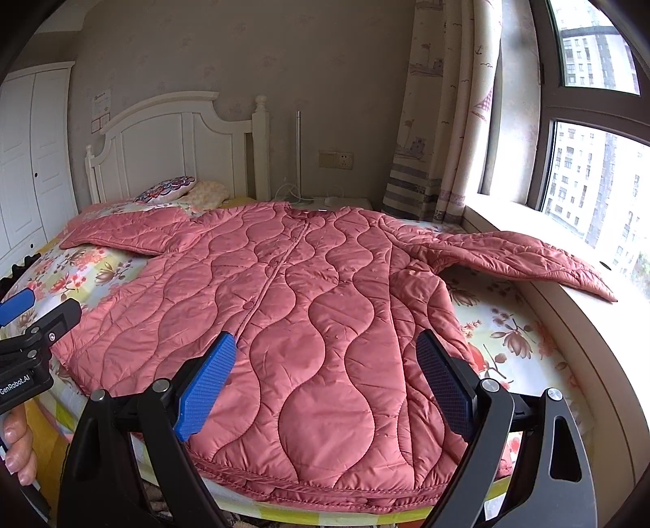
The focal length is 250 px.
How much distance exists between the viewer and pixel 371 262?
0.408 metres

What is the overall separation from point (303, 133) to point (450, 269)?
41.56 inches

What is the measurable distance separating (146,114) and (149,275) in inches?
55.88

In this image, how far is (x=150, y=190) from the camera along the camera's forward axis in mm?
1054

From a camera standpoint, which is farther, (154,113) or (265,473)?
(154,113)

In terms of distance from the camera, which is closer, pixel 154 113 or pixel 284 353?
pixel 284 353

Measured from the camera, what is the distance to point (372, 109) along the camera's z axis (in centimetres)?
107.0

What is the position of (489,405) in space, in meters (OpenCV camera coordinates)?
(0.049, 0.041, 0.055)

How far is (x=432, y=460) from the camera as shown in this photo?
0.147 meters

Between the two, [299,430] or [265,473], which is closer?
[265,473]

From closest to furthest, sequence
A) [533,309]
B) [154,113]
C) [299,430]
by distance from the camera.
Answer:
[299,430]
[533,309]
[154,113]

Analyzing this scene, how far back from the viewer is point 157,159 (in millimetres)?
1190

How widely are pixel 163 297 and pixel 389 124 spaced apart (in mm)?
1241

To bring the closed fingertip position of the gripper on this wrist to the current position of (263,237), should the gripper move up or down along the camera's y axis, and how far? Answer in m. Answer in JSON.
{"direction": "up", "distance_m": 0.098}

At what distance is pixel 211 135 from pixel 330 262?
1197 mm

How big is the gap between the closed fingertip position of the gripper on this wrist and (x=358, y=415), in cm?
10.5

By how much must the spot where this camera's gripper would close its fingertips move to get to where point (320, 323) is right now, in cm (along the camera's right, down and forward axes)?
(-0.8, 2.6, 15.3)

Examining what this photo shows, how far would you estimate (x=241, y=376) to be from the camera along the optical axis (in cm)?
21.0

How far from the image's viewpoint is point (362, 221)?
21.93 inches

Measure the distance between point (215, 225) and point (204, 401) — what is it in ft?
1.697

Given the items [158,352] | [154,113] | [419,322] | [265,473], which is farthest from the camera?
[154,113]

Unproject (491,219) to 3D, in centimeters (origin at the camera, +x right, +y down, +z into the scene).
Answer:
(40.3, -12.0, 51.4)

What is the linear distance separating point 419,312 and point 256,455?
24.3 cm

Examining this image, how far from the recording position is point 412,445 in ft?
0.524

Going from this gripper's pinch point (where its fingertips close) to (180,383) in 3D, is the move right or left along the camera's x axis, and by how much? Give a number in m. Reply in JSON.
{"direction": "left", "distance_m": 0.051}

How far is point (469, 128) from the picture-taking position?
495 mm

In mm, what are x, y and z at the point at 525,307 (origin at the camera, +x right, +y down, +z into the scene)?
(349, 69, 339)
